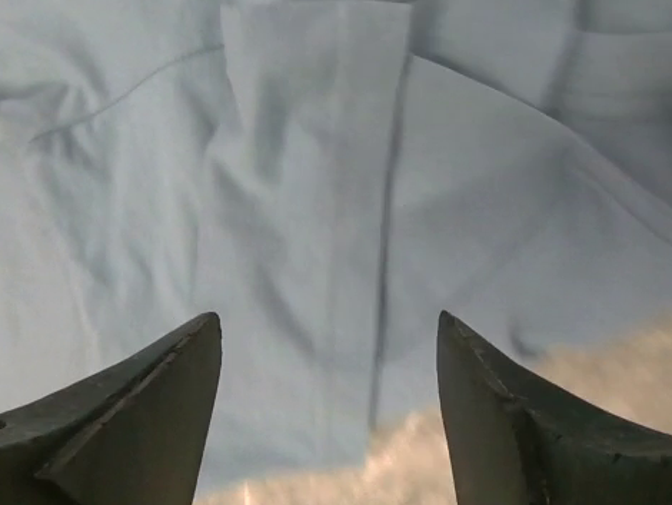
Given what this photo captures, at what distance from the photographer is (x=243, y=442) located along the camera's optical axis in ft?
0.883

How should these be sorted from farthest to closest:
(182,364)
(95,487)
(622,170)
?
(622,170), (182,364), (95,487)

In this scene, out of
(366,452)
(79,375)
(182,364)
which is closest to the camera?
(182,364)

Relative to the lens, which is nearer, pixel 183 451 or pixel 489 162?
pixel 183 451

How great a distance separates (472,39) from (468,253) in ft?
0.264

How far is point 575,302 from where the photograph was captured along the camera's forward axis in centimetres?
21.8

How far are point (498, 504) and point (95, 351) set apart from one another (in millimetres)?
238

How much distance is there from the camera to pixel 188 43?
22.7 centimetres

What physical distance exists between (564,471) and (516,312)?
17.2 cm

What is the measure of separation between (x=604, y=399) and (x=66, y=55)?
267mm

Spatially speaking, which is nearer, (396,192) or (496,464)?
(496,464)

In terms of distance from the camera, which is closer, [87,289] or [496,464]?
[496,464]

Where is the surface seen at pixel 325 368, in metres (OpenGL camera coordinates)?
(-0.005, -0.052, -0.251)

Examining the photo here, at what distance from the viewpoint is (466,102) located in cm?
20.9

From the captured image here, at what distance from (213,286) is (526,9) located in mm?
168

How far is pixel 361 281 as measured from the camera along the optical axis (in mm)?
236

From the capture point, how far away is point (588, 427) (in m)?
0.076

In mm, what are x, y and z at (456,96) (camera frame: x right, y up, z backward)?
(45, 58, -209)

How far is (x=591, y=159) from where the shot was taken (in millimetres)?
204

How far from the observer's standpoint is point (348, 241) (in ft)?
0.764

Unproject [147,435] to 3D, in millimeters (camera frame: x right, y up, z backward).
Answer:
(-32, -31, -96)

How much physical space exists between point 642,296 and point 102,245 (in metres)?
0.231

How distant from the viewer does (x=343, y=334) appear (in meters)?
0.244
